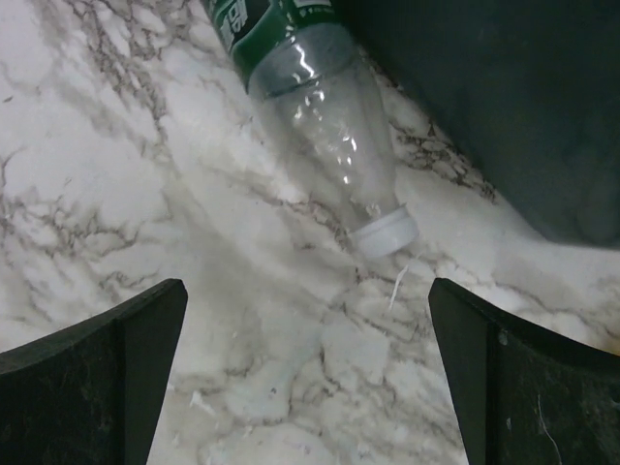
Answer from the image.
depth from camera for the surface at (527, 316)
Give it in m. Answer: 0.237 meters
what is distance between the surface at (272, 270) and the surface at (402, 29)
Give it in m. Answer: 0.144 meters
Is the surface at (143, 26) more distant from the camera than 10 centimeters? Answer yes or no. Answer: yes
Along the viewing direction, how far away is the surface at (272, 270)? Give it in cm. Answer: 24.8 centimeters
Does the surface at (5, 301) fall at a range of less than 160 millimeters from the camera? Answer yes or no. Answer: no
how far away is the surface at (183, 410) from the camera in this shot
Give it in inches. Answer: 9.7 inches
